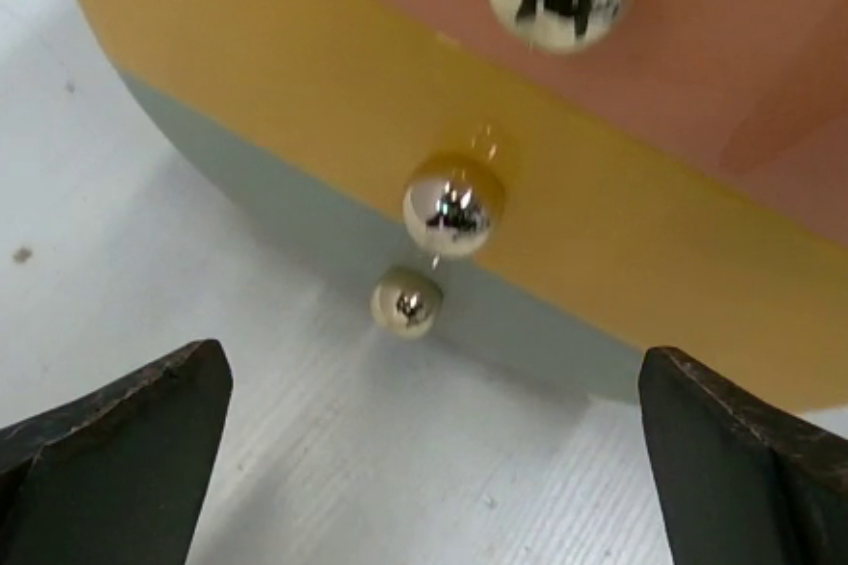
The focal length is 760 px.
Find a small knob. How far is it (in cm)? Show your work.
Position in the image: (405, 303)
Edge pixels: (374, 290), (436, 316)
Size in the image = sqrt((436 - 374)**2 + (316 - 290)**2) = 67 px
Real size ~ 2.1 cm
Depth = focal length * real size / size in the image = 760 * 2.1 / 67 = 23.8 cm
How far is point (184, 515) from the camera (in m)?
0.130
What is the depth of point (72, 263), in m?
0.281
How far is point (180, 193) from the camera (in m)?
0.298
